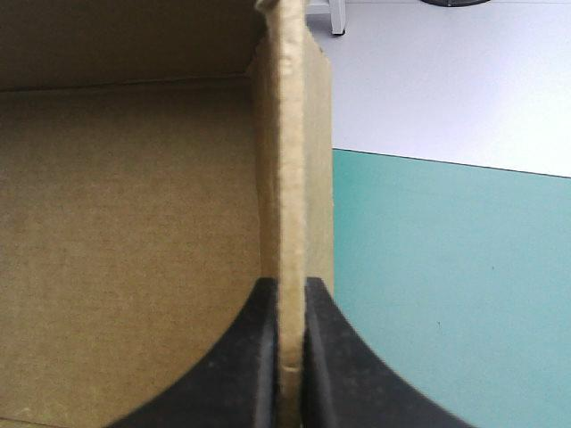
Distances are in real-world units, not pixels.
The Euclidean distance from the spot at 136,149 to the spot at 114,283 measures 7.1 cm.
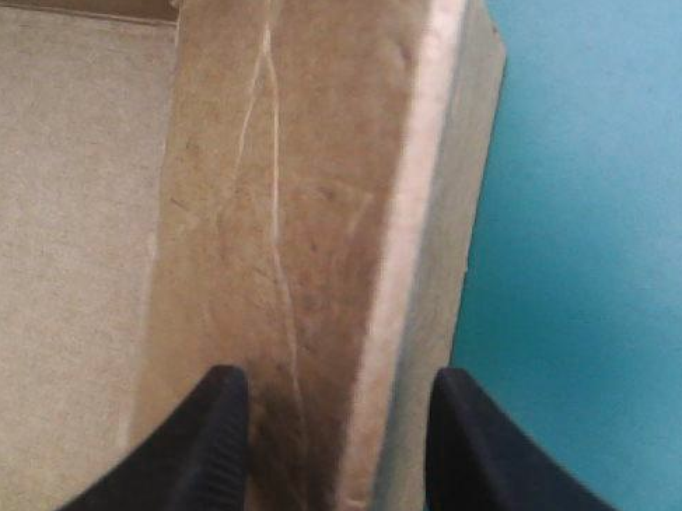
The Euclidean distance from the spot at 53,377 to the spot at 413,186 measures 17.1 cm.
